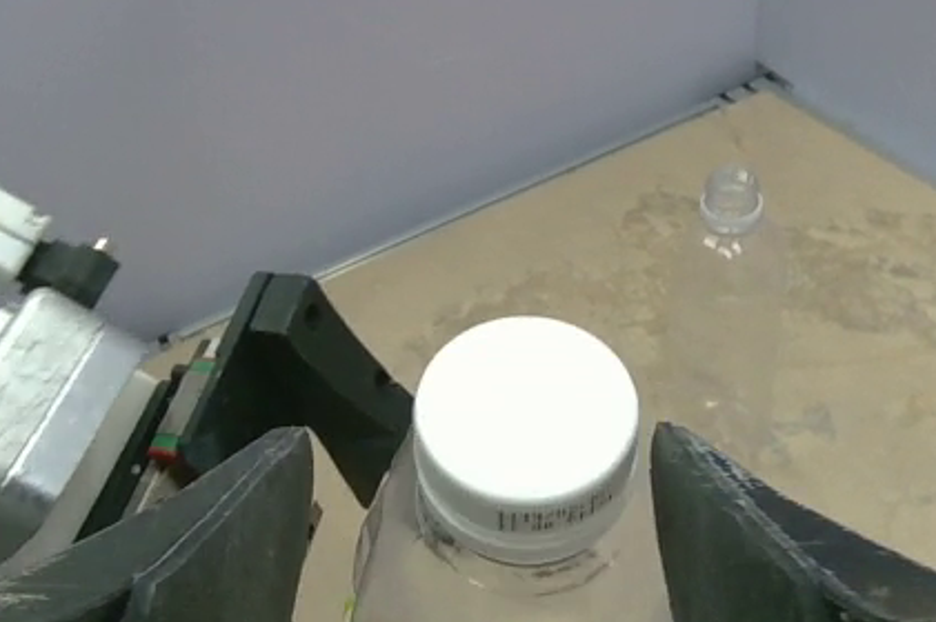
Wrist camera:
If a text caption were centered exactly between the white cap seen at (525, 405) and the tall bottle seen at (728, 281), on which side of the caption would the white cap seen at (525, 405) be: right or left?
left

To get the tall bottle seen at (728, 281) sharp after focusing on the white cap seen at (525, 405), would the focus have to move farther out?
yes

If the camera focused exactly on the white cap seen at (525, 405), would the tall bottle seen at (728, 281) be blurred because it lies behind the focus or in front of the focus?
behind the focus

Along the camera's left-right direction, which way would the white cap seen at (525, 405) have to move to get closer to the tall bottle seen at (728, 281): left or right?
right

